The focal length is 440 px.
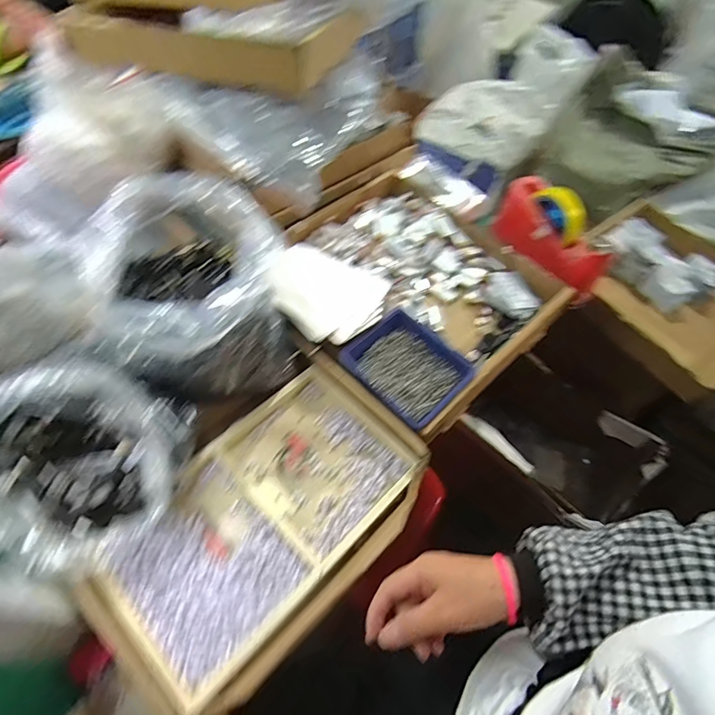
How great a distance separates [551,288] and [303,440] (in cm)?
43.9

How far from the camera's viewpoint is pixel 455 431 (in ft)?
3.312

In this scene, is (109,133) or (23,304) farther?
(109,133)

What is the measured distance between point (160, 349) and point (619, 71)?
1.794m

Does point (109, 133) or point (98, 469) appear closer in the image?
point (98, 469)

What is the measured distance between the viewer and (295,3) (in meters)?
0.675

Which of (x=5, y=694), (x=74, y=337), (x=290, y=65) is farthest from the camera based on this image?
(x=290, y=65)

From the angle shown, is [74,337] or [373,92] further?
[373,92]

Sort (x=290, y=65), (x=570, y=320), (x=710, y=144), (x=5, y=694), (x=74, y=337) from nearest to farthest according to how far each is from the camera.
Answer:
1. (x=5, y=694)
2. (x=74, y=337)
3. (x=290, y=65)
4. (x=570, y=320)
5. (x=710, y=144)

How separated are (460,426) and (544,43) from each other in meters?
1.481

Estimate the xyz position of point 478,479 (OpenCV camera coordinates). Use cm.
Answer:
(27.6, 27.8, 100.6)

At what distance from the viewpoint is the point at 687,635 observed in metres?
0.220

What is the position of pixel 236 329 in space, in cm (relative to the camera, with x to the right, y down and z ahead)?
(-12.6, -3.0, 45.9)

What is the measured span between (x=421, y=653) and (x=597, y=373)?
88.7 centimetres

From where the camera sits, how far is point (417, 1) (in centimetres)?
159.1

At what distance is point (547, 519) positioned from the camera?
0.946 m

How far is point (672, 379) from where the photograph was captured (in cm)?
80.5

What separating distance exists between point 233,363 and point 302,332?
100 mm

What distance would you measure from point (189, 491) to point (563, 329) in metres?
0.885

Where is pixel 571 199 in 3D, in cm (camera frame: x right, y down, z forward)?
(31.8, -23.5, 65.4)

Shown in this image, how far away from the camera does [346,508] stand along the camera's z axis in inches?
19.94

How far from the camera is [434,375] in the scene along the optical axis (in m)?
0.586

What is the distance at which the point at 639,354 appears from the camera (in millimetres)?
840
